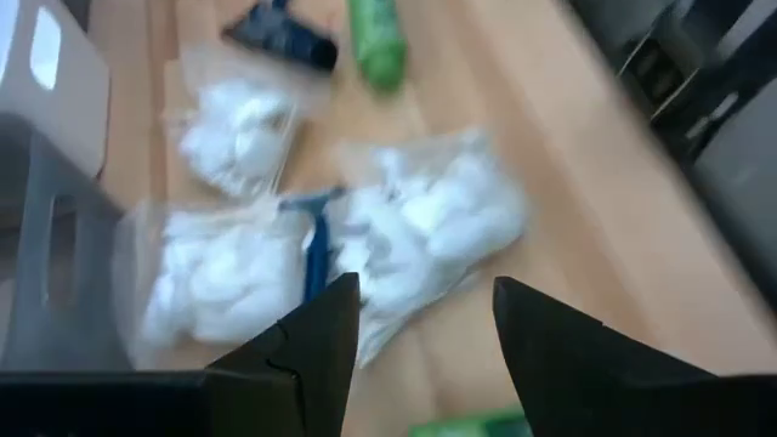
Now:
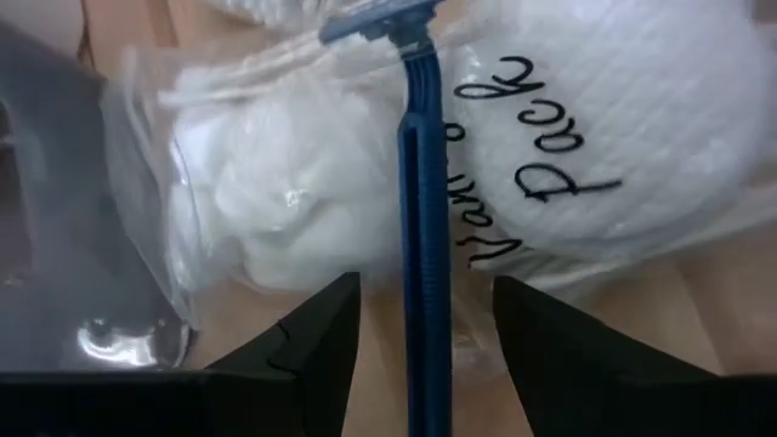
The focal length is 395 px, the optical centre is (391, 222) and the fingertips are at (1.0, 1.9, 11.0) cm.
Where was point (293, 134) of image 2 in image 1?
[239, 254]
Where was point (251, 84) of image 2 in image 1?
[217, 229]
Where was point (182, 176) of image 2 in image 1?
[168, 272]
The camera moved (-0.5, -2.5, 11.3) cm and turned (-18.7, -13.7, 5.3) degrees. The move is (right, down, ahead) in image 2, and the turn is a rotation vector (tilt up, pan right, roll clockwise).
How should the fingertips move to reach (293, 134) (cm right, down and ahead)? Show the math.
Same point in image 1: (239, 254)
Lens distortion: small
Corrected for the turn = (239, 254) rotated by (18.7, 13.7, -5.3) degrees = (336, 134)
Shift in x = 336 - 293 = 43 px
Pixels from centre = 336 - 391 = -55 px
Depth = (focal length * move right - pixels from centre * move ahead) / shift = (395 * (-0.5) - (-55) * 11.3) / 43 = (-197.5 - (-621.5)) / 43 = 424 / 43 = 9.9 cm
Right of the camera = (x - centre x) * depth / focal length = (293 - 391) * 9.9 / 395 = -2.5 cm
Down from the camera = (y - centre y) * depth / focal length = (134 - 222) * 9.9 / 395 = -2.2 cm
Offset = (right, down, depth) - fingertips = (-2.5, -2.2, 9.9) - (1.0, 1.9, 11.0) = (-3.5, -4.1, -1.1) cm
Between the fingers? no
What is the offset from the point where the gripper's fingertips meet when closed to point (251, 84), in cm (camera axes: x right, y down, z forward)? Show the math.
Same point in image 1: (217, 229)
Lens distortion: small
Corrected for the turn = (217, 229) rotated by (18.7, 13.7, -5.3) degrees = (312, 112)
Shift in x = 312 - 251 = 61 px
Pixels from centre = 312 - 391 = -79 px
Depth = (focal length * move right - pixels from centre * move ahead) / shift = (395 * (-0.5) - (-79) * 11.3) / 61 = (-197.5 - (-892.7)) / 61 = 695.2 / 61 = 11.4 cm
Right of the camera = (x - centre x) * depth / focal length = (251 - 391) * 11.4 / 395 = -4.0 cm
Down from the camera = (y - centre y) * depth / focal length = (84 - 222) * 11.4 / 395 = -4.0 cm
Offset = (right, down, depth) - fingertips = (-4.0, -4.0, 11.4) - (1.0, 1.9, 11.0) = (-5.0, -5.9, 0.4) cm
Between the fingers? no
